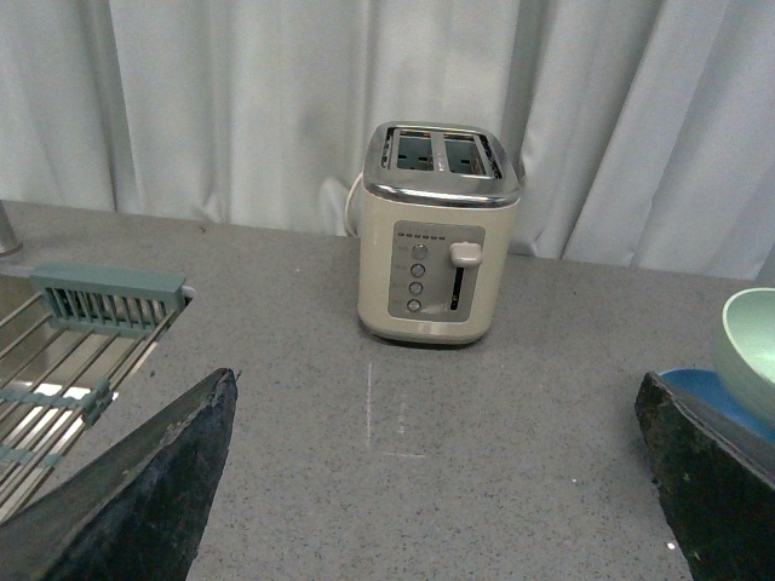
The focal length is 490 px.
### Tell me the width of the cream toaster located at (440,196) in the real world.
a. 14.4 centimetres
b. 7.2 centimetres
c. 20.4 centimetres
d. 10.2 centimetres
a

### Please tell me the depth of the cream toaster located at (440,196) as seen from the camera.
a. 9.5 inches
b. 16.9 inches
b

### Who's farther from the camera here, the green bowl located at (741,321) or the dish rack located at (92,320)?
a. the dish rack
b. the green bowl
a

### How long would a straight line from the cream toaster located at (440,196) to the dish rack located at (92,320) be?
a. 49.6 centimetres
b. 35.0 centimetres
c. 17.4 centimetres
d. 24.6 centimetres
a

